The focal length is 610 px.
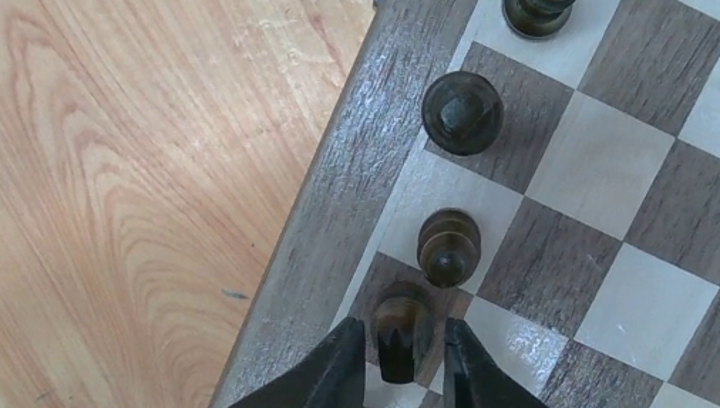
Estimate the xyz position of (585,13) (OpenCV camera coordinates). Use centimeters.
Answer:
(5.8, -4.9, 15.5)

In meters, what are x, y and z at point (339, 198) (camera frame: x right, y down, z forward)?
(-0.005, -0.001, 0.170)

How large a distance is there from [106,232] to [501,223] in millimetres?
127

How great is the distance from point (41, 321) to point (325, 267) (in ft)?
0.35

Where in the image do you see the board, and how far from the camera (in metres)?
(685,127), 0.154 metres

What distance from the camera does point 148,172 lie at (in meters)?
0.20

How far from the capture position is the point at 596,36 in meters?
0.15

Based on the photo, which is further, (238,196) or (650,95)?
(238,196)

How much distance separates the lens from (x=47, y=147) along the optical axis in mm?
205

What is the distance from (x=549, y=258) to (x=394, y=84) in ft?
0.21

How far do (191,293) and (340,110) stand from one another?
0.270 ft

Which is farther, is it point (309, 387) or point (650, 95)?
point (650, 95)

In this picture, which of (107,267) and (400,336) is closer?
(400,336)

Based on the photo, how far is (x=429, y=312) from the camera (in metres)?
0.17

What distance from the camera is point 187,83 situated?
197 mm

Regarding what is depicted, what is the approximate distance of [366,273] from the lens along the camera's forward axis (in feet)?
0.56

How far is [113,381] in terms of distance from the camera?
212 mm

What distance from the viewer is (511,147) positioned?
161mm
